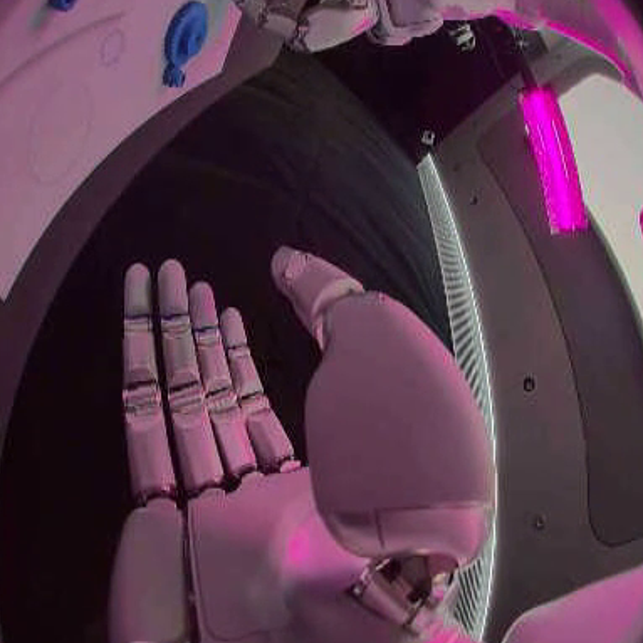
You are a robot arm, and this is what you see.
For this image, determine the depth of the surface at (499,308). Answer in meters.
1.64 meters
For this image, determine the depth of the surface at (467,244). Answer in meters.
2.09 meters
For this image, determine the depth of the surface at (491,314). Answer in meters.
1.70 meters
For this image, determine the depth of the surface at (492,256). Answer in meters.
1.81 meters
For this image, determine the depth of the surface at (492,358). Answer in meters.
1.59 meters
For this image, determine the depth of the surface at (465,195). Answer in meters.
2.24 meters
What's the spatial distance between the surface at (492,358) and the surface at (484,355) (meters)?
0.08 meters
